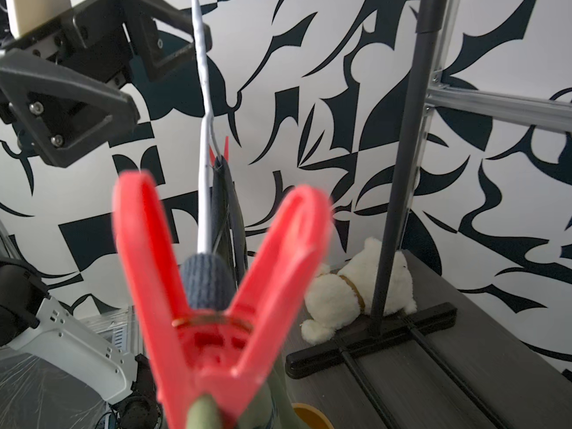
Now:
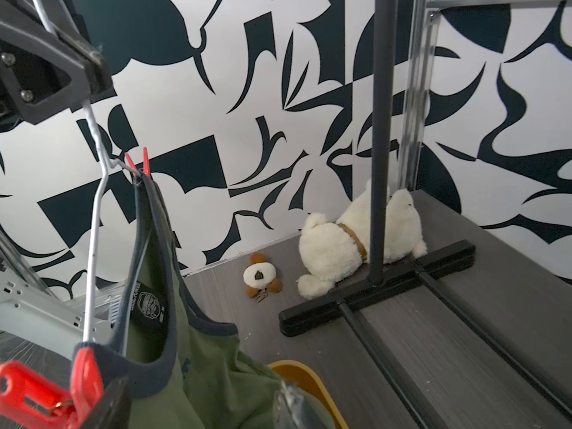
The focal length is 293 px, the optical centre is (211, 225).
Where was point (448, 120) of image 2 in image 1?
[434, 194]
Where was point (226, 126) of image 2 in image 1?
[247, 175]
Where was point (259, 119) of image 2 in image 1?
[276, 173]
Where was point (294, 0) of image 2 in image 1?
[319, 80]
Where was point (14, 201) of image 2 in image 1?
[35, 221]
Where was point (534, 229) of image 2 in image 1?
[503, 299]
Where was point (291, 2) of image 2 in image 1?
[317, 81]
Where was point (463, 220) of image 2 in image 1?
[444, 282]
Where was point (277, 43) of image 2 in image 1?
[300, 112]
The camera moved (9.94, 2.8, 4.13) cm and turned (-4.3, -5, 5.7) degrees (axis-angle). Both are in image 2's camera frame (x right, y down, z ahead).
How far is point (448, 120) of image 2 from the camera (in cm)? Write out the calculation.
Match in image 1: (434, 194)
Lens distortion: small, but non-square pixels can throw off triangulation
Depth ≈ 62.4 cm
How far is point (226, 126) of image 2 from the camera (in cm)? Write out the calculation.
Match in image 1: (247, 175)
Lens distortion: small, but non-square pixels can throw off triangulation
Depth ≈ 65.3 cm
